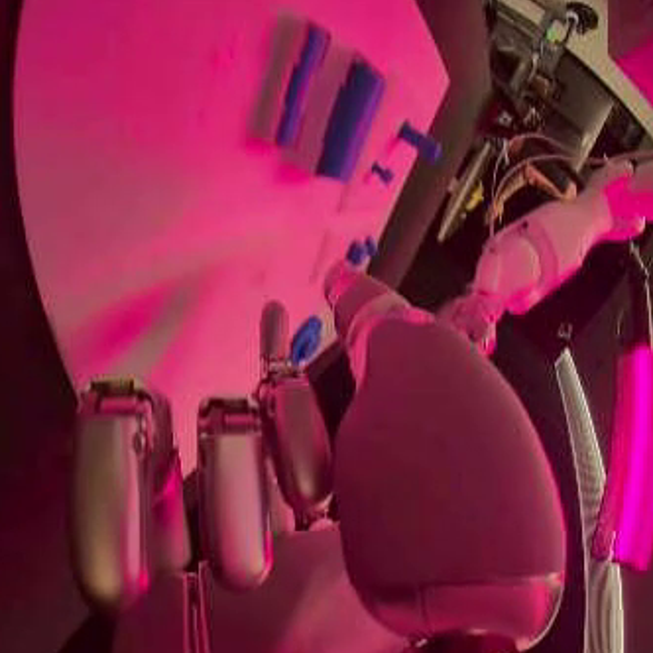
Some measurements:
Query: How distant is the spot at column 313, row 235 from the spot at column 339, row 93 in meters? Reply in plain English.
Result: Measured in 3D, the distance from the spot at column 339, row 93 to the spot at column 313, row 235 is 0.108 meters.
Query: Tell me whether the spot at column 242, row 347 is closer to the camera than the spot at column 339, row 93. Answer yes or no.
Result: No.
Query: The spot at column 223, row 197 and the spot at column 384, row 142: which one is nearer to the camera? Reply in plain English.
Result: In this photo, of the spot at column 223, row 197 and the spot at column 384, row 142, the one closer to the camera is the spot at column 223, row 197.
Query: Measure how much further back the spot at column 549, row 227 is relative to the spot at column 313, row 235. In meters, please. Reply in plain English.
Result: Taking the spot at column 313, row 235 as the reference, the spot at column 549, row 227 is farther away by 0.099 meters.
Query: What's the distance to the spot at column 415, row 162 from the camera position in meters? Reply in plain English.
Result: Seen from the camera, the spot at column 415, row 162 lies at a depth of 0.343 meters.
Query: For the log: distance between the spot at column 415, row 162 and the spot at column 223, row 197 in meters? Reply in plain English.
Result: From the spot at column 415, row 162 to the spot at column 223, row 197 it is 0.307 meters.
